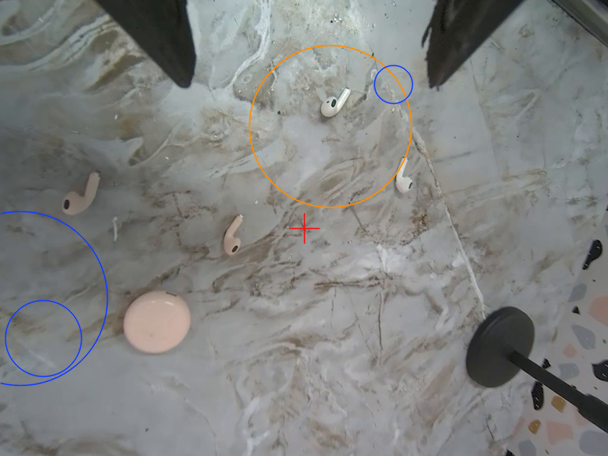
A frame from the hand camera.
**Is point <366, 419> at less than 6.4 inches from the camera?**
no

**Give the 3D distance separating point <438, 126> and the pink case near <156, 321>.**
12.5 inches

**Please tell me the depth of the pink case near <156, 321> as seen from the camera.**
9.5 inches

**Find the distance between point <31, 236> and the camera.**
8.7 inches

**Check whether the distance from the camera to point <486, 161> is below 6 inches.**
no

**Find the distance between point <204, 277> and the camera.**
10.5 inches

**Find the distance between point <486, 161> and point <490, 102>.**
2.3 inches

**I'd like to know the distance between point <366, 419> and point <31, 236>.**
15.1 inches

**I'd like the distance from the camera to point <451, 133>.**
12.5 inches

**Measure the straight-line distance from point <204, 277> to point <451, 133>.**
11.2 inches

